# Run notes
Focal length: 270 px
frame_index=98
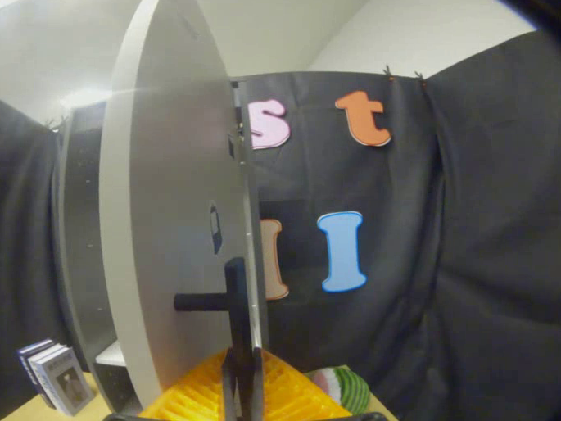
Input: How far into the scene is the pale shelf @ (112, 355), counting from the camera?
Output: 392 mm.
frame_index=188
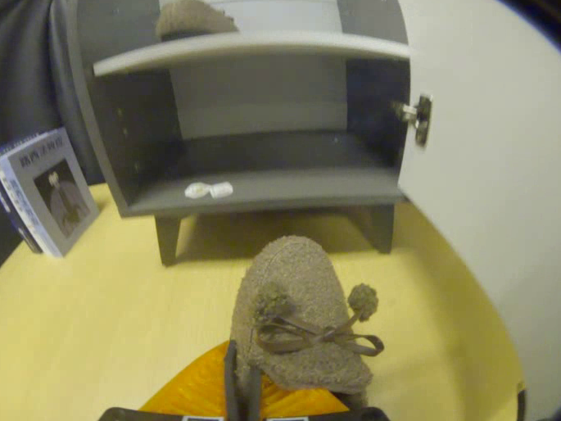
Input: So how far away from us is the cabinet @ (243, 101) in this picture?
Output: 495 mm.
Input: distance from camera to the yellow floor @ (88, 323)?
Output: 266 mm.
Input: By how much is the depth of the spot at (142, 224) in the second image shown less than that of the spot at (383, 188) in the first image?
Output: 400 mm.
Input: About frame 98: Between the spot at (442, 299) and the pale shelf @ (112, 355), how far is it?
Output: 1017 mm.
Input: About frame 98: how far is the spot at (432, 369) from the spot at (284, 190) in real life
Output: 1004 mm.
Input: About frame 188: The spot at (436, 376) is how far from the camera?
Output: 210 mm.
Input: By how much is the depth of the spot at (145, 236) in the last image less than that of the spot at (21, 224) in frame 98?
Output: 258 mm.
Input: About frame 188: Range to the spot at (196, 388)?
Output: 81 mm.
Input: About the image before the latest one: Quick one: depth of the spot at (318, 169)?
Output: 862 mm.
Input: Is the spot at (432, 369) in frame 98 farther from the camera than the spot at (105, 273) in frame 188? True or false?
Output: True.
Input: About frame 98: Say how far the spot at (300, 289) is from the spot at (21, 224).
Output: 1116 mm.
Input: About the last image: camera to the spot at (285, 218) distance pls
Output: 456 mm.
